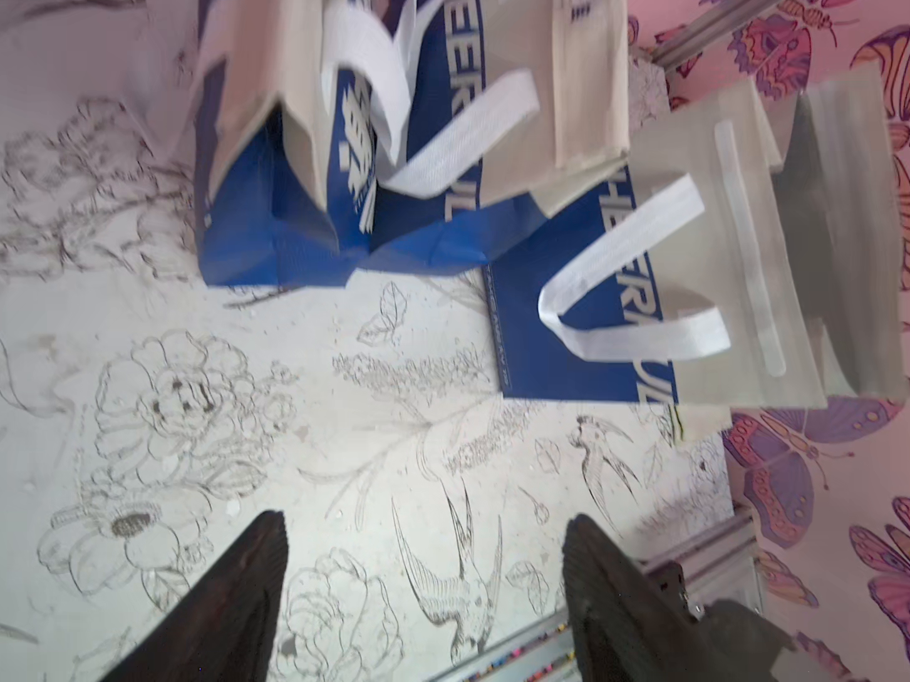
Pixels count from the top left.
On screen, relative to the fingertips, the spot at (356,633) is lower.
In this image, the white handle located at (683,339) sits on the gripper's right.
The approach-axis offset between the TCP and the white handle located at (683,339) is 18.3 centimetres.
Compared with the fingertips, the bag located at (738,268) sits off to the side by 20.3 centimetres right.
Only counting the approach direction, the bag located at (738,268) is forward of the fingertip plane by 19.1 centimetres.
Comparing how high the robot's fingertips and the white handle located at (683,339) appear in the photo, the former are lower.
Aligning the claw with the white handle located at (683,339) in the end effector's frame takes 17.5 centimetres right and 6.4 centimetres down.
